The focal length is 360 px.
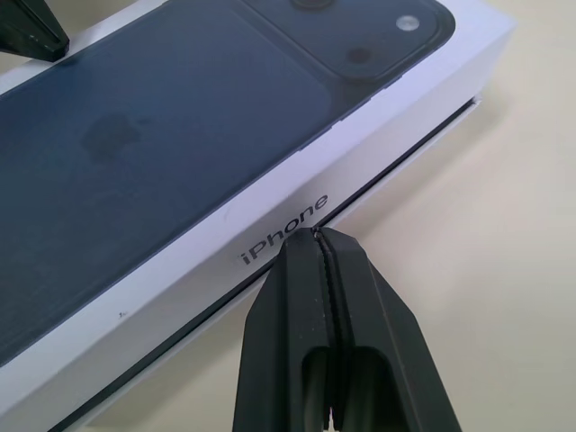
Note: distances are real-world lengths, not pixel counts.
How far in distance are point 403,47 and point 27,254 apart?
4.39 inches

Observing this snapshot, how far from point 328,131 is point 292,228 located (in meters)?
0.027

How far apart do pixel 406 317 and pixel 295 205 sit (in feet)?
0.121

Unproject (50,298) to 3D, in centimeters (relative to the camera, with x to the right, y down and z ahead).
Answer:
(-5.1, 1.8, 7.8)

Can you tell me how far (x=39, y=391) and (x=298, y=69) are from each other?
98mm

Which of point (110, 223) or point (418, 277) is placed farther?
point (418, 277)

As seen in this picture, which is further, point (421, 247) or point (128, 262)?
point (421, 247)

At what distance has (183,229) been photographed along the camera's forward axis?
0.082m

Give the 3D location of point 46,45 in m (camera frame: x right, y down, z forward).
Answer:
(-0.073, -0.052, 0.108)

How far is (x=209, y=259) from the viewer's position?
8.0cm

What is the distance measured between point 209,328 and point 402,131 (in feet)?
0.268

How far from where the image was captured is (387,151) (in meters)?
0.101

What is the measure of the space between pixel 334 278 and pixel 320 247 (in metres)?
0.013

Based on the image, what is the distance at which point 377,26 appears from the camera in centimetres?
10.3

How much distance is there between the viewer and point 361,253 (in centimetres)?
7.7

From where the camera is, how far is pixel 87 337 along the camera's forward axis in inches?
2.89

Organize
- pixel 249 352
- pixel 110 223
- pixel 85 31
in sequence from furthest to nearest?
pixel 85 31 > pixel 110 223 > pixel 249 352

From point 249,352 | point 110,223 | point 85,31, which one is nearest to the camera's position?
point 249,352

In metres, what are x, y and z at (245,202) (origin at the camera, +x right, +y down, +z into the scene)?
(-0.009, -0.003, 0.083)

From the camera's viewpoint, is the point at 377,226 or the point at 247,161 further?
the point at 377,226

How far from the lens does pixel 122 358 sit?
8.4 cm

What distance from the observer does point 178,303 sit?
8.4 centimetres

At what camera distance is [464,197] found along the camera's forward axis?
128 millimetres
